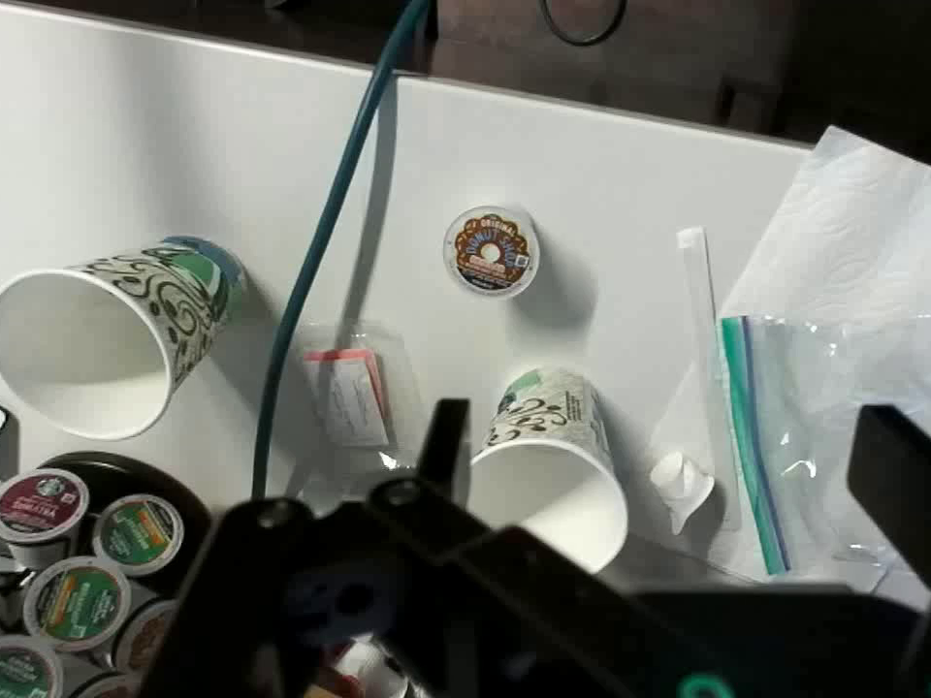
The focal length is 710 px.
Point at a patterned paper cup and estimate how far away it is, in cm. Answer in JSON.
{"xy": [105, 326], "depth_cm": 40.1}
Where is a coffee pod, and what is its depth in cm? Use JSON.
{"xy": [36, 512], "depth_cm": 41.1}
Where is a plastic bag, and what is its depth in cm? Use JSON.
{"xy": [812, 369], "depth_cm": 41.9}
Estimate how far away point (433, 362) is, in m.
0.446
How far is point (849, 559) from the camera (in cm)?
46.2
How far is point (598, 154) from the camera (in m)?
0.385
